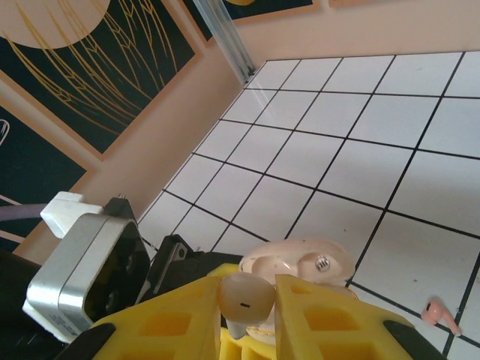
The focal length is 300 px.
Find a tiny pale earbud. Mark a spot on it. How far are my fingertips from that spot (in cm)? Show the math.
Where the fingertips would meet: at (246, 292), depth ≈ 9.3 cm
Tiny pale earbud: at (245, 295), depth ≈ 8.3 cm
Forward = object depth − fingertip depth = 8.3 − 9.3 = -1.0 cm
Right of the fingertips ≈ 0.0 cm
Down from the fingertips ≈ -0.3 cm
Distance = √(forward² + right² + down²) = √((-1.0)² + 0.0² + (-0.3)²) = 1.0 cm
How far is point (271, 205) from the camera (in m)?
0.451
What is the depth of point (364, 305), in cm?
6.9
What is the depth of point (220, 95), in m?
0.748
